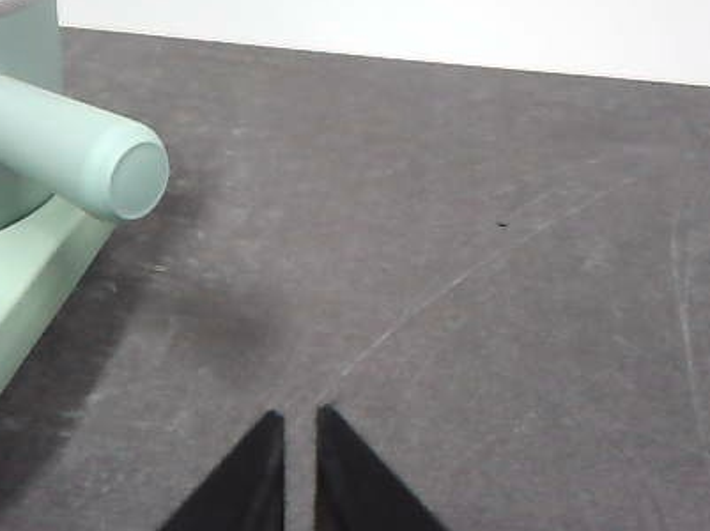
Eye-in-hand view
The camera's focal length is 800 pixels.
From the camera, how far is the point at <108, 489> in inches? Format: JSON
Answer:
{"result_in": 11}
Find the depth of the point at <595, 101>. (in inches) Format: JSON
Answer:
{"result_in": 26}
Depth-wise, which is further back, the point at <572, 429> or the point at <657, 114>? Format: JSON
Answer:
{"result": "point at <657, 114>"}
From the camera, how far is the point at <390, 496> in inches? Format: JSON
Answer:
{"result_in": 4}
